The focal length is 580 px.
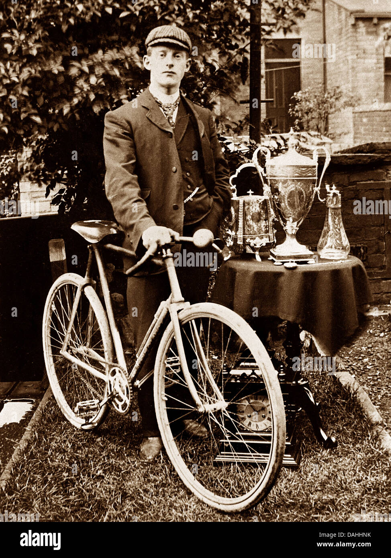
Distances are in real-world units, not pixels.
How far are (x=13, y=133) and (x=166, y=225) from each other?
1.26m

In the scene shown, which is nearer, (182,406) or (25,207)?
(182,406)

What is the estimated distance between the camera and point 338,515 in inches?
110

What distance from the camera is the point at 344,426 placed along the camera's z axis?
360 centimetres

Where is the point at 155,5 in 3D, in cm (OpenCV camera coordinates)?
(-24, -166, 352)

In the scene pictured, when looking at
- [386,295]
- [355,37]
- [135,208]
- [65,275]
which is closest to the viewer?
[135,208]

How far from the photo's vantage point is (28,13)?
11.0 ft

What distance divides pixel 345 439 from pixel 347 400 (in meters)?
0.47

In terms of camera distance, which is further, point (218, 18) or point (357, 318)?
point (218, 18)

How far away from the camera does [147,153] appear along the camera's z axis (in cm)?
311

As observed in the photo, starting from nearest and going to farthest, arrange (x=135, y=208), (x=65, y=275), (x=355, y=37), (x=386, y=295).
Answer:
1. (x=135, y=208)
2. (x=65, y=275)
3. (x=355, y=37)
4. (x=386, y=295)

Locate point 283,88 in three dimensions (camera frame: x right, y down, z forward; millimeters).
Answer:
(838, -1812, 5516)

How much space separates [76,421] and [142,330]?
0.86m

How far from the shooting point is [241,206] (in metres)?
3.32

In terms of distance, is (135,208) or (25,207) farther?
(25,207)

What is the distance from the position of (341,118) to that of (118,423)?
3.47 meters

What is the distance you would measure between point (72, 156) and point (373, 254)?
2819mm

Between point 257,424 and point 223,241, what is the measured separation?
4.16ft

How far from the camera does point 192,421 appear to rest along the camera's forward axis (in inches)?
134

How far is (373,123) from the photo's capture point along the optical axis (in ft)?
16.0

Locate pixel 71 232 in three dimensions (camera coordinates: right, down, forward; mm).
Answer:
(-967, -364, 4512)

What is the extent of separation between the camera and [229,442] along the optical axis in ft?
9.89

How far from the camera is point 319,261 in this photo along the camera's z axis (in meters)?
3.12
